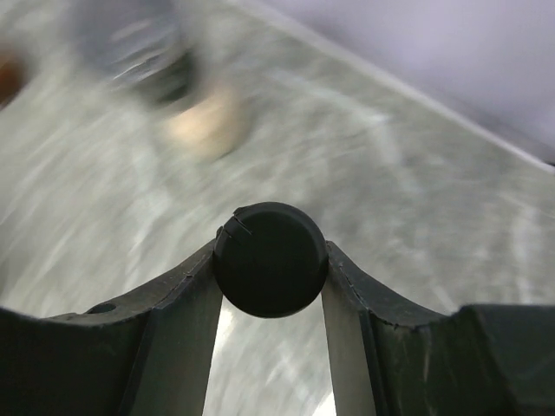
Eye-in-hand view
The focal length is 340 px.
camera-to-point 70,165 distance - 0.288 m
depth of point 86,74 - 0.299 m
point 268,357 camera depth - 0.250 m
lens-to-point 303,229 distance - 0.124 m
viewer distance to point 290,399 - 0.245 m
